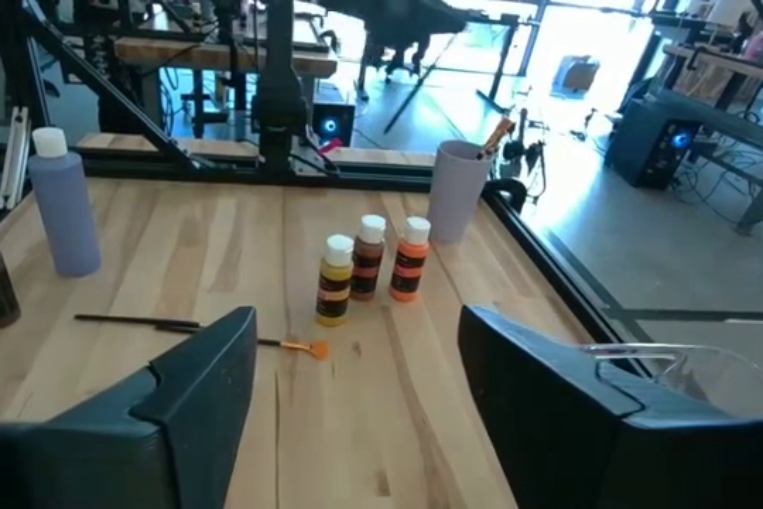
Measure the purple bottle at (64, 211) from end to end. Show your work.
Actual span ≈ 16.6 cm
Endpoints: (47, 128), (78, 276)
Span in pixels = √((78 - 47)² + (276 - 128)²) = 151 px
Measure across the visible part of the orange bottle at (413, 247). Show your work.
Actual span ≈ 10.1 cm
Endpoints: (402, 301), (420, 218)
Span in pixels = √((420 - 402)² + (301 - 218)²) = 85 px
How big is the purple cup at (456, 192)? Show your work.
Actual span ≈ 14.3 cm
Endpoints: (447, 242), (467, 142)
Span in pixels = √((467 - 447)² + (242 - 142)²) = 102 px
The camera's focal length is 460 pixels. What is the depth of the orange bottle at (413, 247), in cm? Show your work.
Distance = focal length · actual span / span in pixels = 460 · 10.1 / 85 = 54.7 cm
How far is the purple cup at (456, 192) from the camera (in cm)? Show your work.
Distance = focal length · actual span / span in pixels = 460 · 14.3 / 102 = 64.5 cm
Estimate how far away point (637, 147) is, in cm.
310.3
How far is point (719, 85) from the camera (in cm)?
322.0
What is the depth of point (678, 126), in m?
2.919
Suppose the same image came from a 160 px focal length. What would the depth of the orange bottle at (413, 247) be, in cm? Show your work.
Distance = focal length · actual span / span in pixels = 160 · 10.1 / 85 = 19.0 cm
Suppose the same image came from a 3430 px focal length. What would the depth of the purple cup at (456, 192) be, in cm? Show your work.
Distance = focal length · actual span / span in pixels = 3430 · 14.3 / 102 = 480.9 cm
